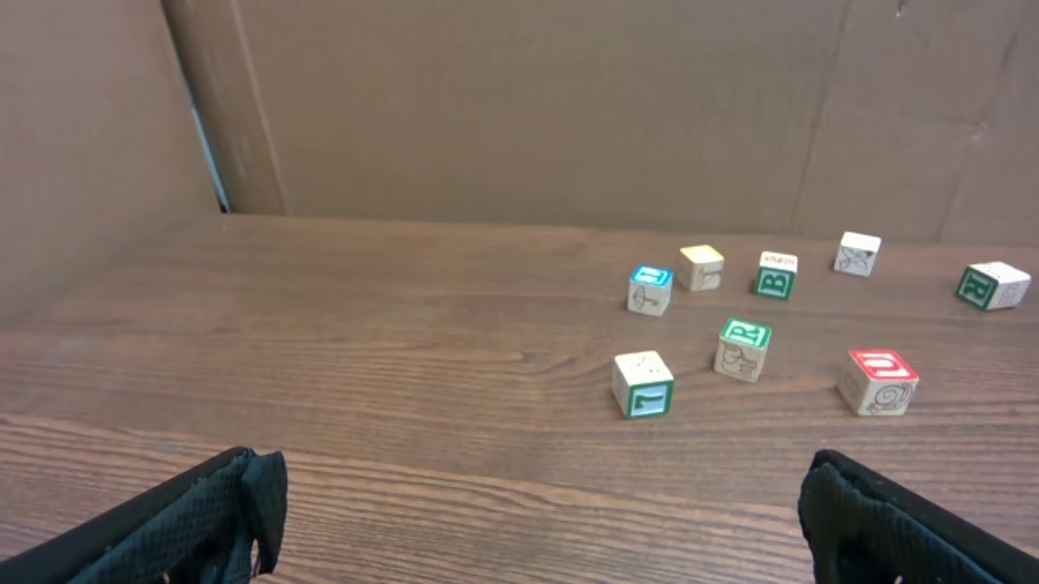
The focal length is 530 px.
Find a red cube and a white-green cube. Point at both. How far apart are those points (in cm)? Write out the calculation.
Red cube: at (879, 382), depth ≈ 32.6 cm
White-green cube: at (643, 385), depth ≈ 33.3 cm
Gap in the image plane ≈ 14.6 cm
Depth gap = 33.3 - 32.6 = 0.7 cm
Total distance = √(gap in the image plane² + depth gap²) = √(14.6² + 0.7²) = 14.6 cm
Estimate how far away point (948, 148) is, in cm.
51.6
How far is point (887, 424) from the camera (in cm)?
33.3
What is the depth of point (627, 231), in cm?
60.9
